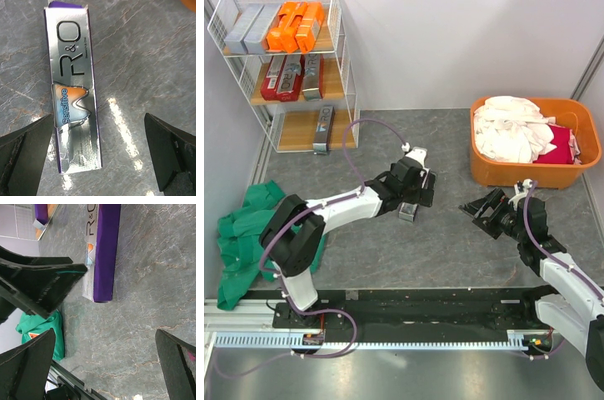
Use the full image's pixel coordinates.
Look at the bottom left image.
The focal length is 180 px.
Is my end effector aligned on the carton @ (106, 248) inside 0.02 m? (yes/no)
no
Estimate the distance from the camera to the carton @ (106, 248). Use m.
0.297 m
